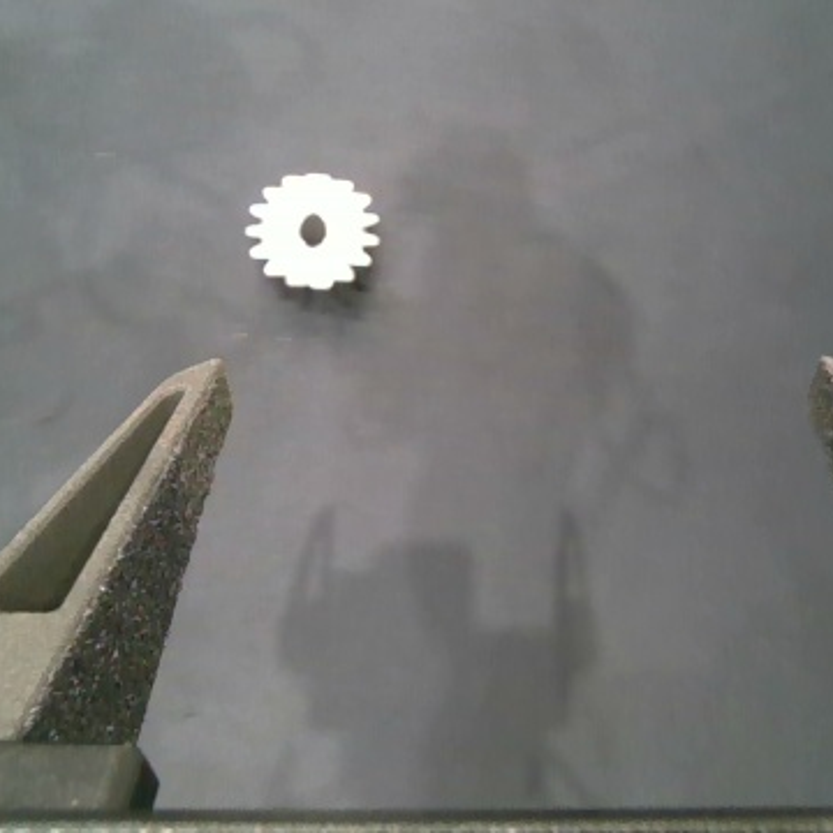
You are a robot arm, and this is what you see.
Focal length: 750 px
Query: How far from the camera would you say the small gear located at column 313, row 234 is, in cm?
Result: Approx. 32.5 centimetres.
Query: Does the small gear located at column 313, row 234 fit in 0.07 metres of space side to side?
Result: Yes.
